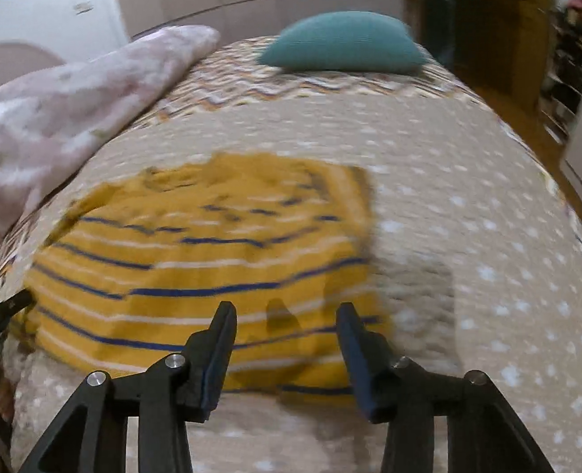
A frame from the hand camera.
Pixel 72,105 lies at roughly 41.9cm from the camera.
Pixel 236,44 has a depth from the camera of 100.7cm.
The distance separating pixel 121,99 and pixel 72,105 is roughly 14.4cm.
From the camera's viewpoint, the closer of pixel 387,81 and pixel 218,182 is pixel 218,182.
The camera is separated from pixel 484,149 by 30.4cm.
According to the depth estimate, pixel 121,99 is 53.8cm from the camera.
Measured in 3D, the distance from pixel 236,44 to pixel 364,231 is 120.8cm.
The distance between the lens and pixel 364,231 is 22.3cm.
